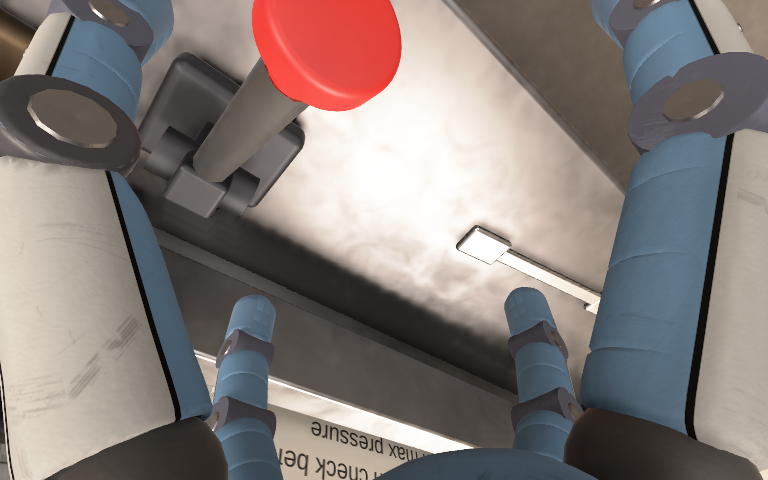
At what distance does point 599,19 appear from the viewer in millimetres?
96

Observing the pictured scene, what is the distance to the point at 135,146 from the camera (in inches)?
2.46

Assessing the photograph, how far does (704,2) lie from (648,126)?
0.088 ft

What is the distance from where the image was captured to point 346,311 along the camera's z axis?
749 mm

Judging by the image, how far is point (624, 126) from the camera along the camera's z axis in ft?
4.89

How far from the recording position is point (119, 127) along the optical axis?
0.06 m

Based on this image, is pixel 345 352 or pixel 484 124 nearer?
pixel 484 124

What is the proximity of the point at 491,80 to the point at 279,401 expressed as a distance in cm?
48.9

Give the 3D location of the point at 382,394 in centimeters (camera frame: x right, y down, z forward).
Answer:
(-0.2, 23.4, 61.0)

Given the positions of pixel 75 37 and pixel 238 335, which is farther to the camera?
pixel 238 335

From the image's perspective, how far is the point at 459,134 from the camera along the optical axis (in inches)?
20.71

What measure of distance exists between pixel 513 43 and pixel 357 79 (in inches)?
51.29

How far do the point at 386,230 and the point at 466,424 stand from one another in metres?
0.37

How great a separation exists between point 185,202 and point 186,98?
12.0 cm

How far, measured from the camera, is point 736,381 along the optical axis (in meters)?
0.04

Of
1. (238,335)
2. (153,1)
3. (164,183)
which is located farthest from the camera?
(164,183)

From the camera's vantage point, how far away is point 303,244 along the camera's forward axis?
0.63 meters

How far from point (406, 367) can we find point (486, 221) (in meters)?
0.28

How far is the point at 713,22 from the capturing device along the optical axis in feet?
0.21

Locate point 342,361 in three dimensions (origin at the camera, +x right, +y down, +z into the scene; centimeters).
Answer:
(-6.2, 18.0, 59.6)

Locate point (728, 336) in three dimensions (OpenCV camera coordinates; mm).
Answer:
(36, 10, 42)

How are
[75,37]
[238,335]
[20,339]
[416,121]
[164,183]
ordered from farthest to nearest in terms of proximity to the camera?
[164,183], [416,121], [238,335], [75,37], [20,339]

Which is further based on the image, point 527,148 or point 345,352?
point 345,352
